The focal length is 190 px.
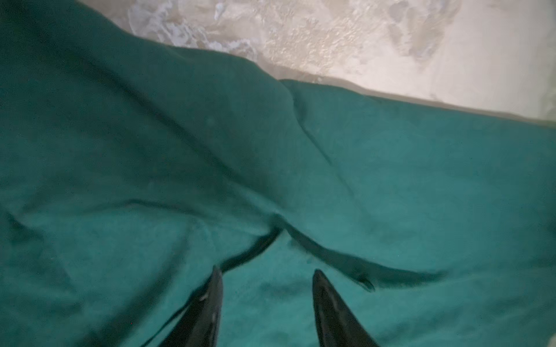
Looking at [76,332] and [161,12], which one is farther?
[76,332]

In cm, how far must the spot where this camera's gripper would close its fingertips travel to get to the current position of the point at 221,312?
2.6

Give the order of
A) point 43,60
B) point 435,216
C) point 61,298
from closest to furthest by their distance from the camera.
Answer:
1. point 43,60
2. point 61,298
3. point 435,216

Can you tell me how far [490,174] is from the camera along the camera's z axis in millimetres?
179

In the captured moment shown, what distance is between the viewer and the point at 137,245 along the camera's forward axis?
0.399ft

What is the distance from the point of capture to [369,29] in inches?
5.12

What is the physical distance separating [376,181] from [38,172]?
21.0cm

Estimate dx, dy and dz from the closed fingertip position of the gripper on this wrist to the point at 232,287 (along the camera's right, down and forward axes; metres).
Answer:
(-0.025, 0.030, 0.047)

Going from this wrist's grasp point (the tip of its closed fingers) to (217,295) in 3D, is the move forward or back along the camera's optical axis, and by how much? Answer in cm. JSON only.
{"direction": "back", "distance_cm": 1.9}

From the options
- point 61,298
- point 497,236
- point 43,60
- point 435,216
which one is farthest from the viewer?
point 497,236

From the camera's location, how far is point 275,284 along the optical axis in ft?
0.49

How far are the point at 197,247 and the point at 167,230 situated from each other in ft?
0.07

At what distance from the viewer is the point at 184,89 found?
0.11 meters

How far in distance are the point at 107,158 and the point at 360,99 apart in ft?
0.52

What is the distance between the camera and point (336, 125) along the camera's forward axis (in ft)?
0.44

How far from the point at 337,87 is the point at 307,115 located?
2.6 cm

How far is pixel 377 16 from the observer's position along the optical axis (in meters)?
0.13

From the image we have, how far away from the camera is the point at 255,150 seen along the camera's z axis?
12.4cm

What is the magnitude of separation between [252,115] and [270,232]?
3.02 inches

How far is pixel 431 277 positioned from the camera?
0.625 ft

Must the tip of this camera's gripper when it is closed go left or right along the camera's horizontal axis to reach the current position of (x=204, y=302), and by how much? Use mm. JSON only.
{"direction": "left", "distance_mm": 22}

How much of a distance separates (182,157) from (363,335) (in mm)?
115

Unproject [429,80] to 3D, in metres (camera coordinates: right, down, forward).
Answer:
(0.124, -0.063, 0.148)

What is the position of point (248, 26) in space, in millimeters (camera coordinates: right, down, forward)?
(-12, -77, 113)

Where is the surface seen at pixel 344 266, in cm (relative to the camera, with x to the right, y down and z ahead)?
(6.4, 7.8, 16.4)

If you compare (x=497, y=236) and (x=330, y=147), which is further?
(x=497, y=236)

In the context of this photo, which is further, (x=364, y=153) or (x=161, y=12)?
(x=364, y=153)
